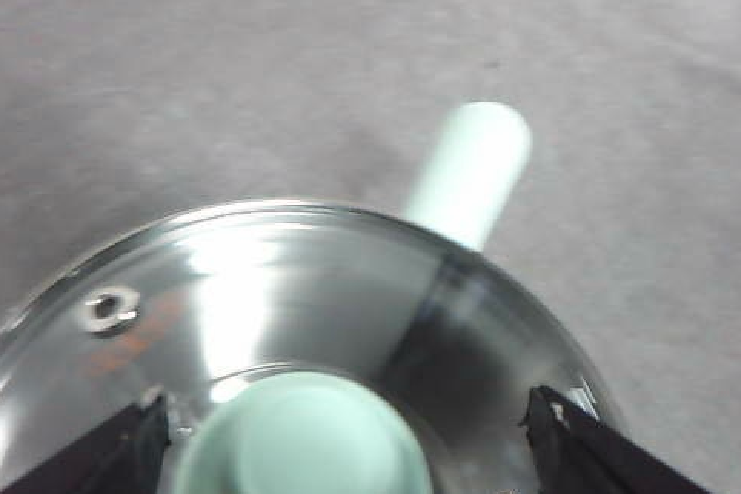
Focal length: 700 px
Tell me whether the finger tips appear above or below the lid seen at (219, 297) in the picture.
below

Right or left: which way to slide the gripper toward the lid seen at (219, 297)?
left

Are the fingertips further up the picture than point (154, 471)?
yes

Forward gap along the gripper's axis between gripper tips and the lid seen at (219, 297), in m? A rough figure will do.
0.06

